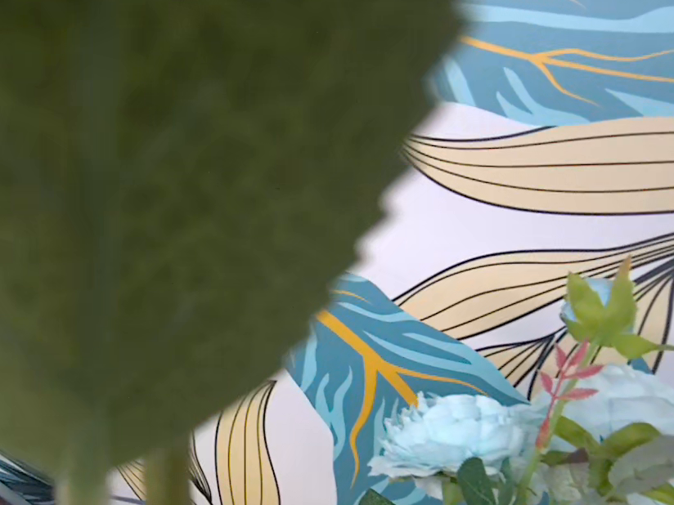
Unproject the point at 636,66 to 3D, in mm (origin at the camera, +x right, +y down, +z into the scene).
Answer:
(173, -103, 438)

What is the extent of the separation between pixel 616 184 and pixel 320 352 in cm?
24.4

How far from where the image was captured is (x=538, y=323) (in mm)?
479

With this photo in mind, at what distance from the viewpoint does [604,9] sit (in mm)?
438

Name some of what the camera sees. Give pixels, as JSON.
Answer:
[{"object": "blurred leaf", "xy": [49, 140]}]

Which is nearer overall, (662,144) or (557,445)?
(557,445)

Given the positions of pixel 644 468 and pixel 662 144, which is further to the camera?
pixel 662 144

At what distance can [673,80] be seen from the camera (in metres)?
0.43

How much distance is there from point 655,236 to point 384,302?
17.8cm

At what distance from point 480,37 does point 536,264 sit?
15.7 cm

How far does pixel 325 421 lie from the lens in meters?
0.55

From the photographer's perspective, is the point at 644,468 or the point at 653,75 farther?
the point at 653,75

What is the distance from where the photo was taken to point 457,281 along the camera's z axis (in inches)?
19.33

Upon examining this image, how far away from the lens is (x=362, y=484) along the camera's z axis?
54.8 cm

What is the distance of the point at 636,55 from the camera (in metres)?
0.44

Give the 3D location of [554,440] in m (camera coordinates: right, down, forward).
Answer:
(0.095, 0.083, 0.293)

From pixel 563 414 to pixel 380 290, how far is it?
0.23 metres

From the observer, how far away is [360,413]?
536 mm
